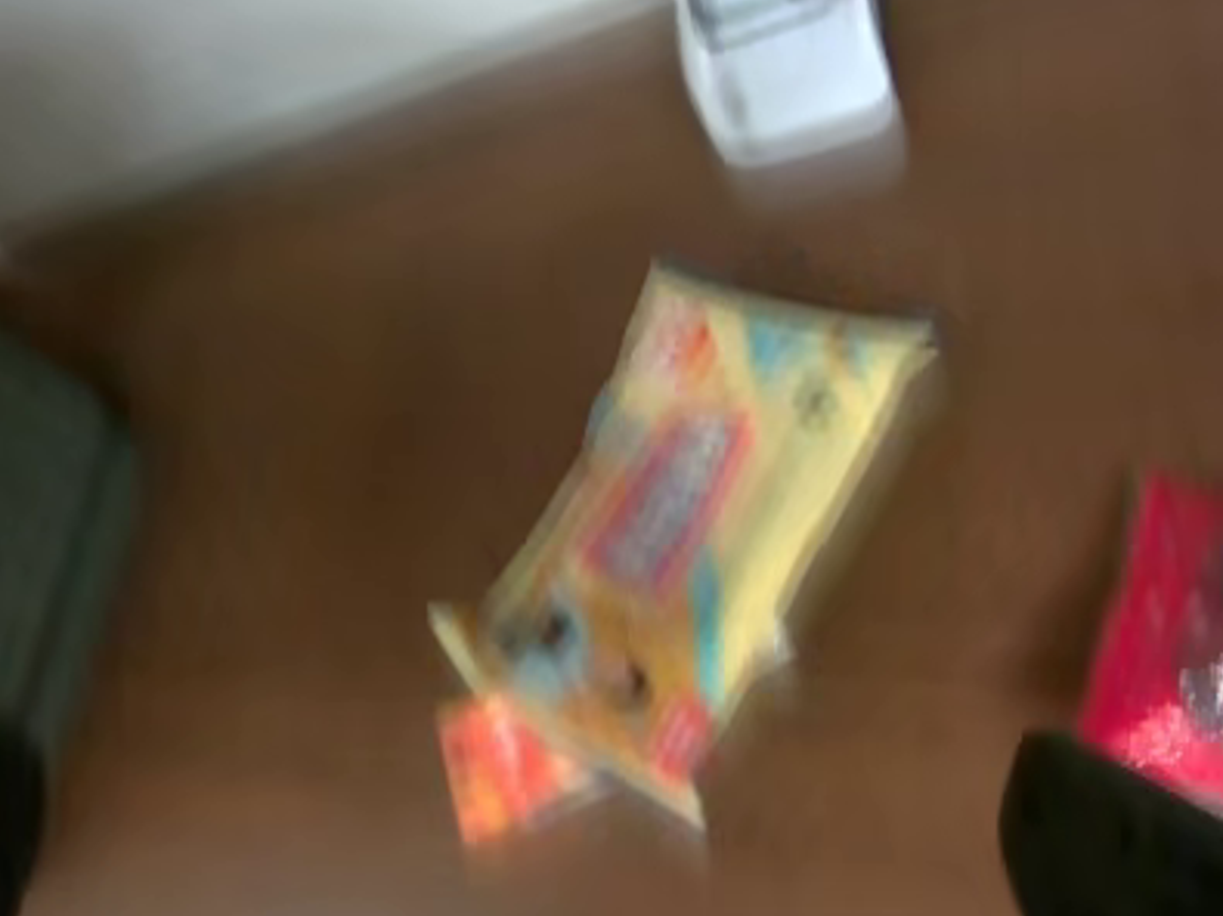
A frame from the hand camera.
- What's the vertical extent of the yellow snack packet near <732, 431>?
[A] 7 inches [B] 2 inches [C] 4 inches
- [B] 2 inches
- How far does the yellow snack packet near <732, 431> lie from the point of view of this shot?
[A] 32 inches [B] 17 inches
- [B] 17 inches
